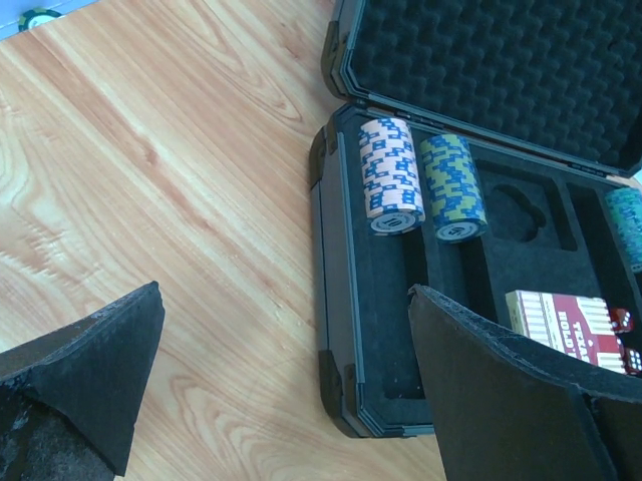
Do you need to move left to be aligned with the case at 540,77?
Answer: no
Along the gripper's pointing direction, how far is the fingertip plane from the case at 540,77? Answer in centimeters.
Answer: 26.6
